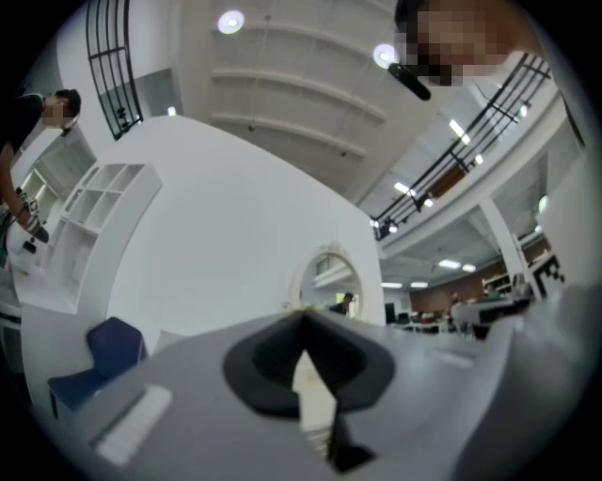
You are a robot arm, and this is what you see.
Input: Tell me the distance from the viewpoint to the spot at pixel (331, 268).
Output: about 0.99 m
Input: Which has the lower depth value, the spot at pixel (323, 143) or the spot at pixel (341, 284)?
Output: the spot at pixel (341, 284)
Input: Is the spot at pixel (362, 184) less than 2.6 m away from where the picture was taken? Write 1 for yes and 0 for no.
Output: 0
Input: What distance separates the spot at pixel (200, 128) from the camera?
Output: about 1.36 m
Input: Tell me how far into the scene the spot at pixel (411, 287) sits, measured from the camera.
Output: about 5.76 m
